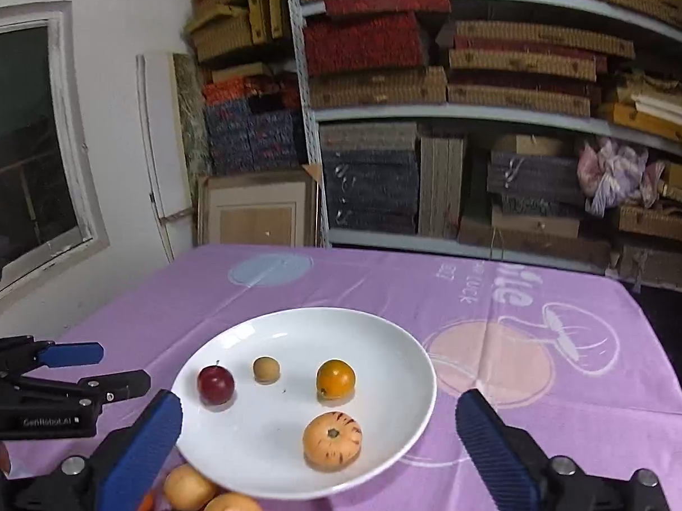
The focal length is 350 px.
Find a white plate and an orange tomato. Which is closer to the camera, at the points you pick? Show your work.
White plate: at (246, 447), depth ≈ 28.5 cm
Orange tomato: at (334, 376), depth ≈ 31.6 cm
Depths: 28.5 < 31.6
Closer to the camera: white plate
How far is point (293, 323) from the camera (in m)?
0.42
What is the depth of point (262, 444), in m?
0.29
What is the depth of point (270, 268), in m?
0.65
